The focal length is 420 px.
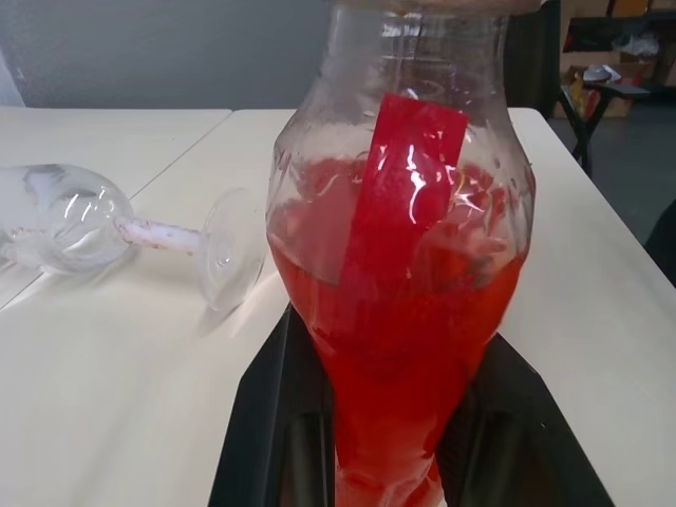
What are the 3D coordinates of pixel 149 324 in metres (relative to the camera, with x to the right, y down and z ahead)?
(-0.107, 0.043, 0.234)

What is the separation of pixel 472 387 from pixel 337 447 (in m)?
0.02

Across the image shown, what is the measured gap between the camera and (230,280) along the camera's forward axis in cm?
24.1

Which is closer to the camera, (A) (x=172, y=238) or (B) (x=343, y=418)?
(B) (x=343, y=418)

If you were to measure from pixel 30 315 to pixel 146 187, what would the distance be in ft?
0.56

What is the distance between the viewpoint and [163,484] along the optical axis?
0.526 feet

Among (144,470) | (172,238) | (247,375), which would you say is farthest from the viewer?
(172,238)

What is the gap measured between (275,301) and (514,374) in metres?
0.19

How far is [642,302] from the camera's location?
0.753ft

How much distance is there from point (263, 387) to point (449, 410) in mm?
29

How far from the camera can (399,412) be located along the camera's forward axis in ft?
0.21

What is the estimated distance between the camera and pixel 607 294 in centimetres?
23.7

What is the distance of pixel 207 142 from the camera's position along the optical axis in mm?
477

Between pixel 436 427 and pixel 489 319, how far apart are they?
0.02 m

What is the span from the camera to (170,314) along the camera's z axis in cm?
24.0

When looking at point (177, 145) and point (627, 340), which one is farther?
point (177, 145)

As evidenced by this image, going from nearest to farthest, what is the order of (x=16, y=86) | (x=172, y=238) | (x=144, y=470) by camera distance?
(x=144, y=470)
(x=172, y=238)
(x=16, y=86)

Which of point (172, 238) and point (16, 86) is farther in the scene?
point (16, 86)

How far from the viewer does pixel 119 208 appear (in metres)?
0.27

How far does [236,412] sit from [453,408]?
0.109ft

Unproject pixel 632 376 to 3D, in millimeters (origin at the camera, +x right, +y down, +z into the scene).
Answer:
(136, 60, 192)

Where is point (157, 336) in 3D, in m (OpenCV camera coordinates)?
(-0.099, 0.048, 0.226)

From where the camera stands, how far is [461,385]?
0.06 metres
